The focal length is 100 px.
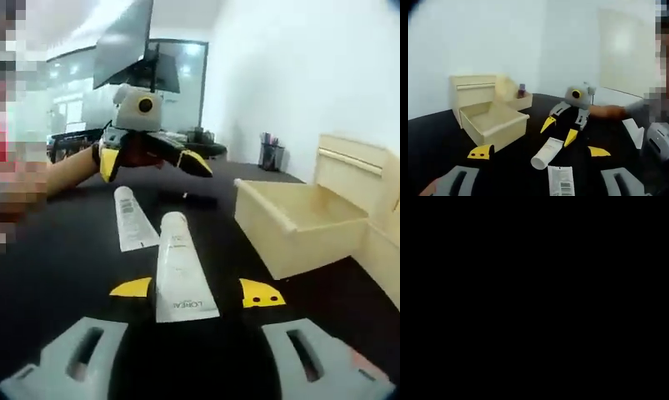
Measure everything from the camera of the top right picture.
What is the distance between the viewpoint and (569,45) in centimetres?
69.9

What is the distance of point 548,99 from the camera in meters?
0.715

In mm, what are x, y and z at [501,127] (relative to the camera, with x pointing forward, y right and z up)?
(167, -68, -54)

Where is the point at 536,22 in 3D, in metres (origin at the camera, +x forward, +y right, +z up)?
(0.670, -0.020, 0.646)

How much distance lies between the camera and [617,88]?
0.566 metres

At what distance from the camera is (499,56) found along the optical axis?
0.500 meters

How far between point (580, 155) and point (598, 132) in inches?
5.83

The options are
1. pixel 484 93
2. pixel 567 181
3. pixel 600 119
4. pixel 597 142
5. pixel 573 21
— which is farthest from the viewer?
pixel 573 21

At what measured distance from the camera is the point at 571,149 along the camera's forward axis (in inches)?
7.94

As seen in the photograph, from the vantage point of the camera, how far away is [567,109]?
0.284 metres

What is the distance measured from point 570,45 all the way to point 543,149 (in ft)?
2.566

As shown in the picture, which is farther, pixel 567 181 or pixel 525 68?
pixel 525 68

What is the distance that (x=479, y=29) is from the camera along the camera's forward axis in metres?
0.333

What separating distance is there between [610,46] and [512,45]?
2.326 ft

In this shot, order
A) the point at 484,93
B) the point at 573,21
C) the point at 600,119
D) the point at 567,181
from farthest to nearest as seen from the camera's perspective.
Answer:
the point at 573,21 > the point at 600,119 > the point at 484,93 > the point at 567,181

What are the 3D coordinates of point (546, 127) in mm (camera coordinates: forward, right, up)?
(241, 19, -73)

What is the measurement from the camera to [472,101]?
0.784 ft

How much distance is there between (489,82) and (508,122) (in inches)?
6.25

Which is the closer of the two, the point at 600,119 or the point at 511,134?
the point at 511,134

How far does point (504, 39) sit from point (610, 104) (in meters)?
0.839

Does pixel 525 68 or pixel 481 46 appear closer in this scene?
pixel 481 46

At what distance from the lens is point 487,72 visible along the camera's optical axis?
0.461 m

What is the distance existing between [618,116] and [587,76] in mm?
426
